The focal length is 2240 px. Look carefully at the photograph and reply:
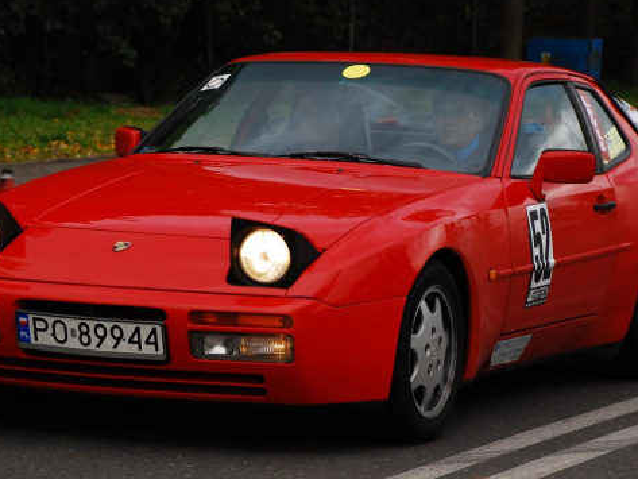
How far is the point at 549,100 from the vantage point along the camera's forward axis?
30.4 ft

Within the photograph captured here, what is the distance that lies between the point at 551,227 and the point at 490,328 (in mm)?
654

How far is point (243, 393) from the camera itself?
23.1 ft

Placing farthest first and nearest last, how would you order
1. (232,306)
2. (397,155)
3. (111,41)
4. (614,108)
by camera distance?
1. (111,41)
2. (614,108)
3. (397,155)
4. (232,306)

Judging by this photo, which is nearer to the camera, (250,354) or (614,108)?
(250,354)

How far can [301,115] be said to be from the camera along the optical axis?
8721 mm

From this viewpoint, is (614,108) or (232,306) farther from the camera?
(614,108)

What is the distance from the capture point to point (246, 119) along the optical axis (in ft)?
29.4

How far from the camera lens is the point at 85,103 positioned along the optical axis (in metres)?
31.8

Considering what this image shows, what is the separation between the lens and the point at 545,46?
37.3 m

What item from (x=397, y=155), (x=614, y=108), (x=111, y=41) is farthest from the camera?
(x=111, y=41)

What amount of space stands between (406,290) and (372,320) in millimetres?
197

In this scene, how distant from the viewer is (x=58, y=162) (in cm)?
2049

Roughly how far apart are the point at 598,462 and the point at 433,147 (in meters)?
1.66

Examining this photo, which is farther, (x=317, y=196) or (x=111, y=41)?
(x=111, y=41)

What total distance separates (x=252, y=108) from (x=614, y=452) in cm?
233

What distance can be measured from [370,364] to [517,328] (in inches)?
51.4

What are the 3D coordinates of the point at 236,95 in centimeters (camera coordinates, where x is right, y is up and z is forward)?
(-34, 59, 919)

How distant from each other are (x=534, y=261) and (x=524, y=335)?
0.31 m

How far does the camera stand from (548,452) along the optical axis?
7453 millimetres

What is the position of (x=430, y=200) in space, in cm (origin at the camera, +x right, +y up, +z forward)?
(38, 13, 764)

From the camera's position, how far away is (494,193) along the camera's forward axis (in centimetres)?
810

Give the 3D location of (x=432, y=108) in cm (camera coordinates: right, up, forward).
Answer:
(44, 50, 864)
